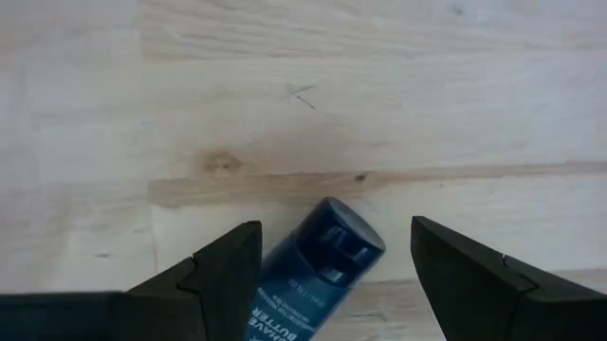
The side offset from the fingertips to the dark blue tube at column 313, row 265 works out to 0.8 centimeters left.
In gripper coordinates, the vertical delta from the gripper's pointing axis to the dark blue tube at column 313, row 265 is 0.9 centimeters down.
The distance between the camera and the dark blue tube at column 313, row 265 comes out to 10.3 centimeters.
